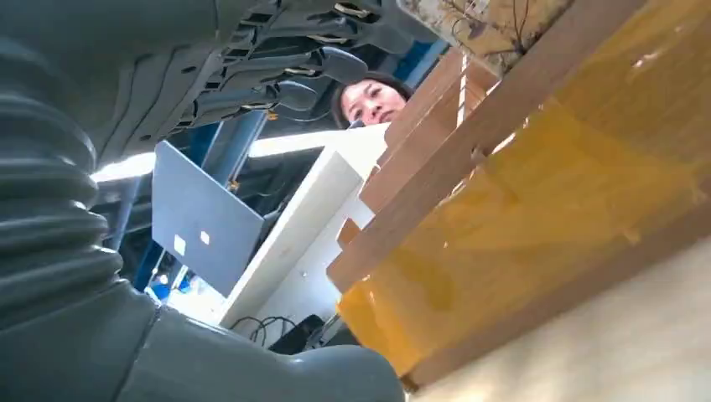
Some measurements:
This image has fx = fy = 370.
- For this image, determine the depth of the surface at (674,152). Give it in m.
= 0.091
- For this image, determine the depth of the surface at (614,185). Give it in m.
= 0.100
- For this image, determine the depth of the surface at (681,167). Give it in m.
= 0.092
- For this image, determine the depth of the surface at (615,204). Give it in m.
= 0.101
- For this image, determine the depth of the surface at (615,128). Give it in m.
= 0.097
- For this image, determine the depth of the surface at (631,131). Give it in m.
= 0.095
